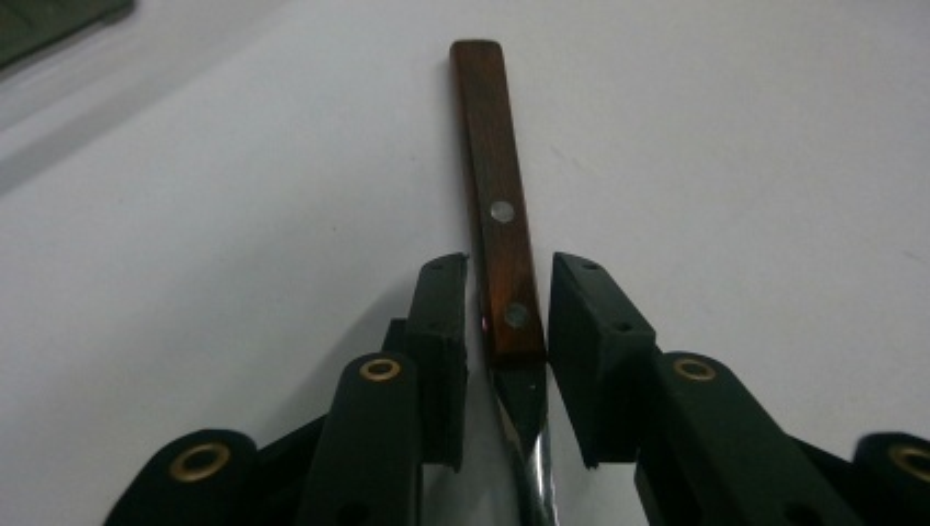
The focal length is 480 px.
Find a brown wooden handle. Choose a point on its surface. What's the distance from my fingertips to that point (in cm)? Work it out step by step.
Where the fingertips would meet: pixel (508, 290), depth: about 11.2 cm
Brown wooden handle: pixel (514, 345), depth: about 8.9 cm
Forward = object depth - fingertip depth = 8.9 - 11.2 = -2.3 cm
Right of the fingertips: about -0.1 cm
Down from the fingertips: about 0.9 cm
Total distance = sqrt(forward^2 + right^2 + down^2) = sqrt((-2.3)^2 + (-0.1)^2 + 0.9^2) = 2.5 cm
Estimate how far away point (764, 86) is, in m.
0.164
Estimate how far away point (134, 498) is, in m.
0.049
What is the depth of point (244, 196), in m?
0.120
